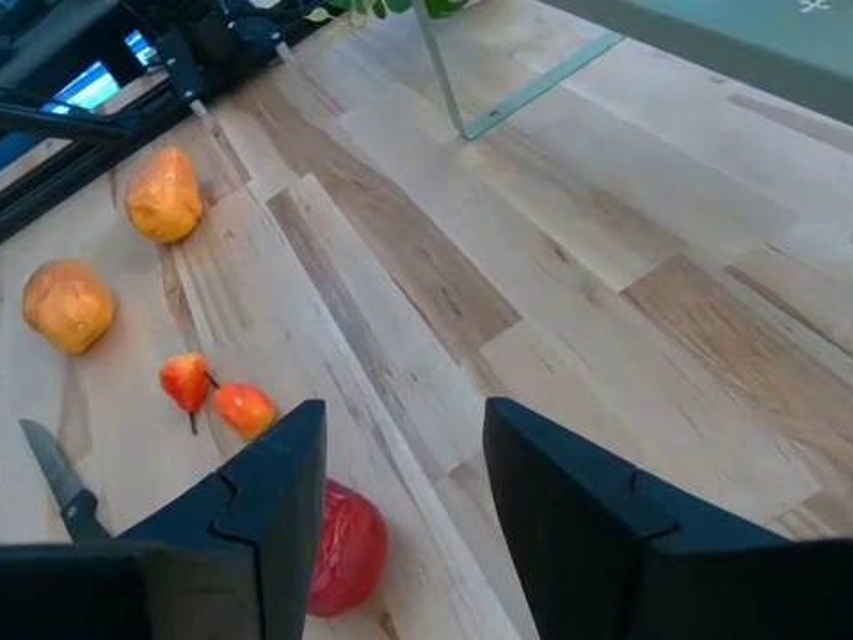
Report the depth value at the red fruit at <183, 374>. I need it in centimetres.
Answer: 35.4
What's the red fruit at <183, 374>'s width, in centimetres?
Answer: 2.9
